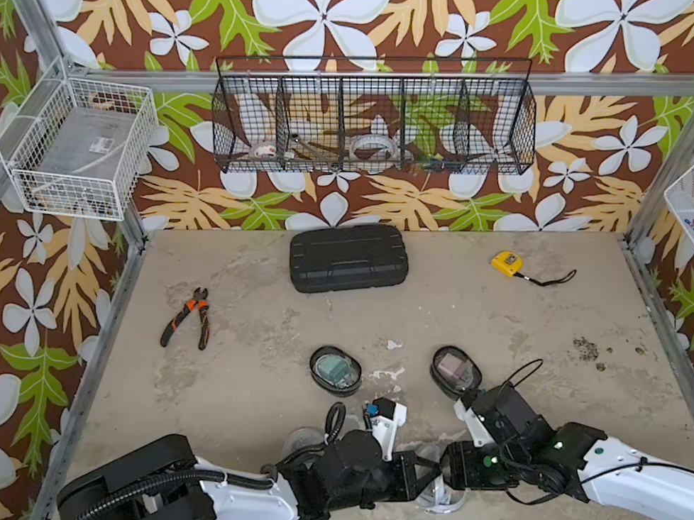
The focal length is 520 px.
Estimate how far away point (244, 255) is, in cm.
120.1
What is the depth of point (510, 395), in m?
0.672
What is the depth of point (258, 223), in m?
1.257
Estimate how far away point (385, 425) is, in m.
0.782
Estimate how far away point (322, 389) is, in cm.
97.0
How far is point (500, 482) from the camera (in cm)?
73.2
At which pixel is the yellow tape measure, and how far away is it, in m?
(509, 263), 1.159 m
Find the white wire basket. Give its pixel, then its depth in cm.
(80, 146), 87.3 cm
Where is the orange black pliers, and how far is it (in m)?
(200, 301), 1.094 m
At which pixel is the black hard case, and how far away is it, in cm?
(351, 256), 112.0 cm
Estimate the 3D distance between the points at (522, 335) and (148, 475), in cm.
79.8
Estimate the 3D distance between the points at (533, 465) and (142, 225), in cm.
102.2
